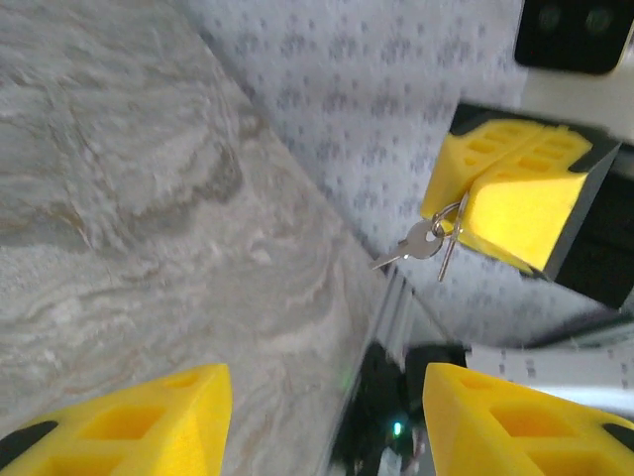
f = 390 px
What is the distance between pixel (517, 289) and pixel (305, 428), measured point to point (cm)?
46.5cm.
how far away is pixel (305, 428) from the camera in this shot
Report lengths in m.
0.434m.
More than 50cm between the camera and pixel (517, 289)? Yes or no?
Yes.
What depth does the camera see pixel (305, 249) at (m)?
0.588m.
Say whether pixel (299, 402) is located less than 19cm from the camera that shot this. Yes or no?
No.
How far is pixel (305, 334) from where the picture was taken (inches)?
19.9in.
